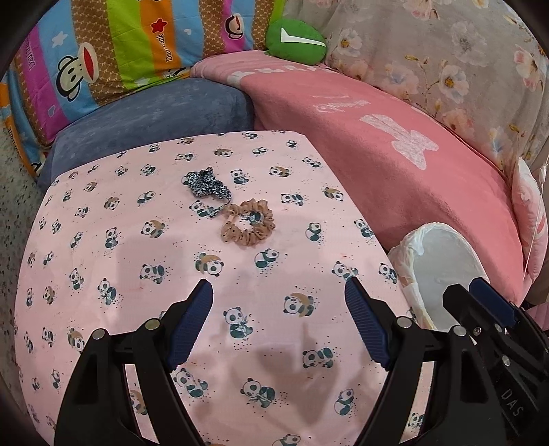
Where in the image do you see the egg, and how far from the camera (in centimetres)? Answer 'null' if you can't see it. null
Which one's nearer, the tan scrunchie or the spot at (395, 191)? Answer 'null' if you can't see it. the tan scrunchie
